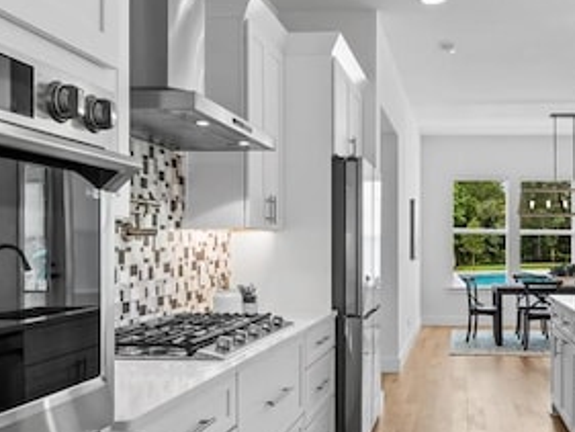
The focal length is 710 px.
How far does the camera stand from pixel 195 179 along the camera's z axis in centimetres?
352

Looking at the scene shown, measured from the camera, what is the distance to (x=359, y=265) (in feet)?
13.0

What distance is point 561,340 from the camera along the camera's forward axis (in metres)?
4.27

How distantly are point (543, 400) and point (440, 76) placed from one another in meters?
3.34

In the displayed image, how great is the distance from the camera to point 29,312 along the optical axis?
4.20 feet

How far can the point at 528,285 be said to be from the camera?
7777 mm

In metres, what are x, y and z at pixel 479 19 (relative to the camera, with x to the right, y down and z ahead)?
(1.41, -1.44, 5.10)

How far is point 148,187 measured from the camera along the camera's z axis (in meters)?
3.18

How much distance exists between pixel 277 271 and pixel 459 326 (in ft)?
21.5

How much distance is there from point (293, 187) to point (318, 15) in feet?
5.83

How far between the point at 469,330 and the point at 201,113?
21.3ft

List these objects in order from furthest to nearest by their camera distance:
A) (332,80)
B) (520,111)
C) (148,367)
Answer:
(520,111)
(332,80)
(148,367)

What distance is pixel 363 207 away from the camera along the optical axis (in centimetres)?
413

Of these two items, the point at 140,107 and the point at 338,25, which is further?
the point at 338,25

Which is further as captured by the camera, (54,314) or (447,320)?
(447,320)

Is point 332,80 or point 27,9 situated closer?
point 27,9

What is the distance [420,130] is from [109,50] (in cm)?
878

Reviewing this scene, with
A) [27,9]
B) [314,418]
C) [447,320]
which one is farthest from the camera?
[447,320]

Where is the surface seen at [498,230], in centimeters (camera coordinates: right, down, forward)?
(312, 20, 1013)

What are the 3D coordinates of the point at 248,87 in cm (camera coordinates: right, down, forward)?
(-16, -60, 347)

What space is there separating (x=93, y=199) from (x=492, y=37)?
473cm

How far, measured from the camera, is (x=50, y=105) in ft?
4.38

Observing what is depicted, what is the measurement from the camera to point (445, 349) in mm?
7799
